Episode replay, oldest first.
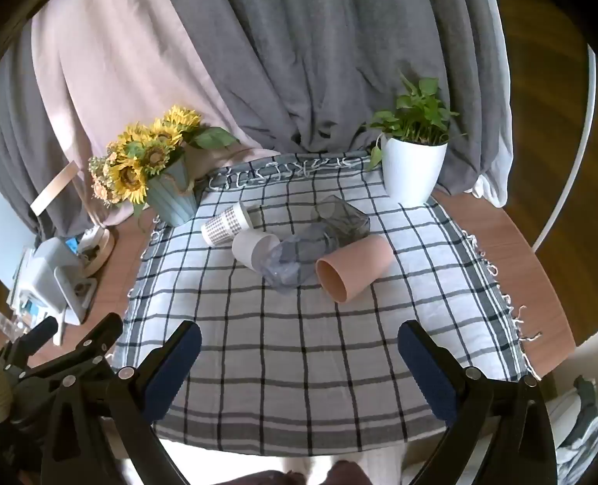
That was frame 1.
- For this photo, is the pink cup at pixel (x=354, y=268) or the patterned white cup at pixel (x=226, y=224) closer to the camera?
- the pink cup
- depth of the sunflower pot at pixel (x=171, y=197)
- 478 mm
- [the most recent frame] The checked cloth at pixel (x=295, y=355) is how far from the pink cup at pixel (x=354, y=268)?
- 143 mm
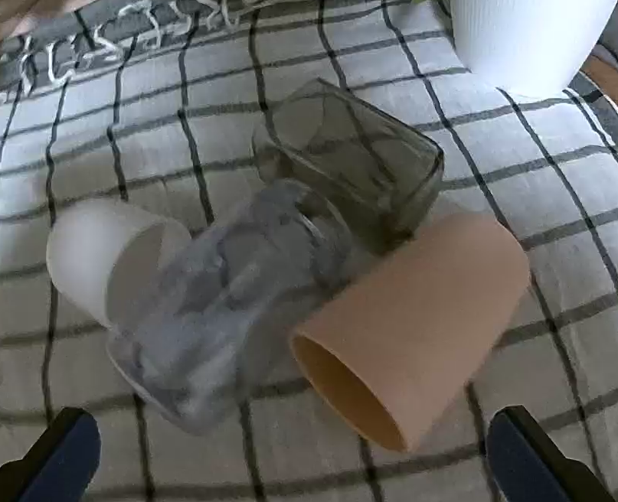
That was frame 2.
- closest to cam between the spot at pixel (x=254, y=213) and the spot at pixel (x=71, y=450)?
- the spot at pixel (x=71, y=450)
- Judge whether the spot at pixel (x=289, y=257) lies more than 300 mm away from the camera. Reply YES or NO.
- NO
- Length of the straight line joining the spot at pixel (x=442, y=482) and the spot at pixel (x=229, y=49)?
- 364 mm
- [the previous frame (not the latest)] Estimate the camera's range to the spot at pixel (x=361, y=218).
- 394 mm
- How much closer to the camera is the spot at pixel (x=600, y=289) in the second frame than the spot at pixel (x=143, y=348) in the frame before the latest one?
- 80 mm
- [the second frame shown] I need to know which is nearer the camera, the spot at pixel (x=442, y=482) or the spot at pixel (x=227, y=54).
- the spot at pixel (x=442, y=482)
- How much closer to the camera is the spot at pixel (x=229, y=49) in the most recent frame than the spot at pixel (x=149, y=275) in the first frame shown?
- 60 mm
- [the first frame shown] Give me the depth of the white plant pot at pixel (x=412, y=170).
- 405 mm
